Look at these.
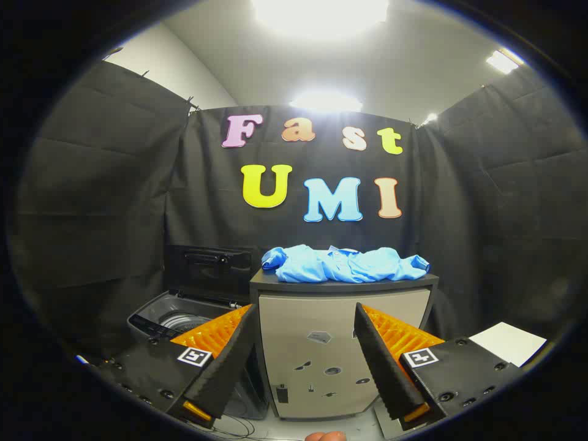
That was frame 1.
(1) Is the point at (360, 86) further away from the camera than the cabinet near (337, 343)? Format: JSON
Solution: {"estimate": true}
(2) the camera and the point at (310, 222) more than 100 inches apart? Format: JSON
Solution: {"estimate": false}
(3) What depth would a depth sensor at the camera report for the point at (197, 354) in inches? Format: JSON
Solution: {"estimate_in": 2.5}
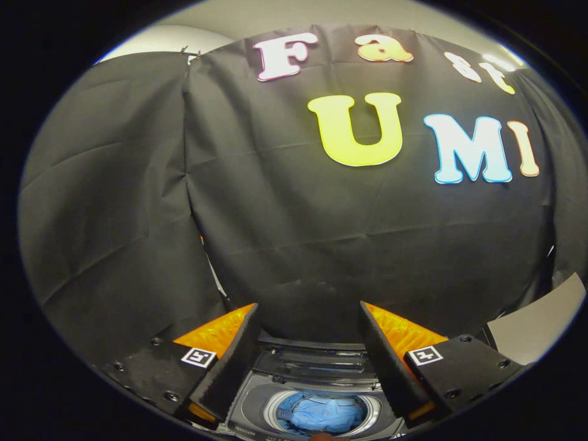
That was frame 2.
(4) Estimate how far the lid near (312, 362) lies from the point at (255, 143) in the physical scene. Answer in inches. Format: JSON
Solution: {"estimate_in": 27.6}
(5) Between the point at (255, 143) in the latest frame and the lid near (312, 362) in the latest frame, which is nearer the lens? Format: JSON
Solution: {"estimate": "lid near (312, 362) in the latest frame"}
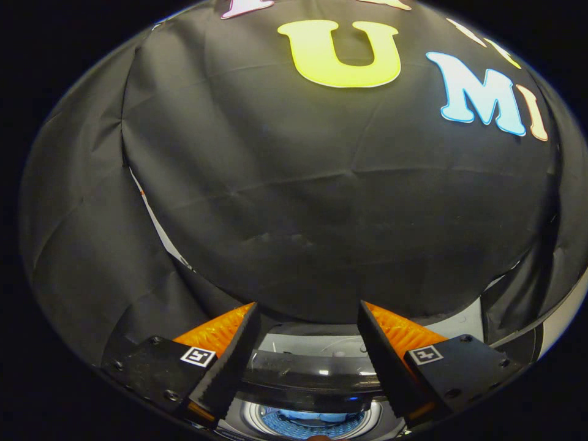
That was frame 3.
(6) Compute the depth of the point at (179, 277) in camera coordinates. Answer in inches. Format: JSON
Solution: {"estimate_in": 21.5}
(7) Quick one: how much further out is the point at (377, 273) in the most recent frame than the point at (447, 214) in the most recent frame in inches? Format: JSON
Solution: {"estimate_in": 5.9}
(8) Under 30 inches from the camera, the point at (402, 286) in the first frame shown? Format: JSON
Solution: {"estimate": true}
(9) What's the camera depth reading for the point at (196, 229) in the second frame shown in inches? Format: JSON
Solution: {"estimate_in": 25.7}
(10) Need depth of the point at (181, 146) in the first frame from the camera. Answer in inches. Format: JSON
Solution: {"estimate_in": 44.2}
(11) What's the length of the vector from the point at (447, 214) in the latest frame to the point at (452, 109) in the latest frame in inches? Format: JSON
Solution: {"estimate_in": 15.5}
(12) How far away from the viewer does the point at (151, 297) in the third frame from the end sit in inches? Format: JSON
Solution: {"estimate_in": 32.7}
